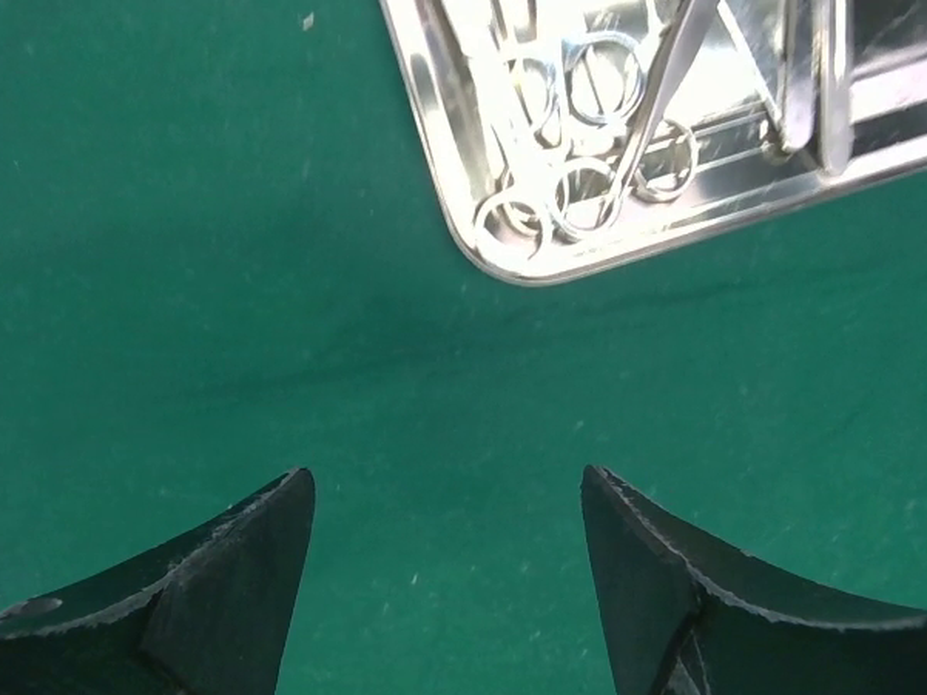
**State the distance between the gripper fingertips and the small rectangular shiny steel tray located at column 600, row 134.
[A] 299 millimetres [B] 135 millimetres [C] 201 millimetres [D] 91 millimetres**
[B] 135 millimetres

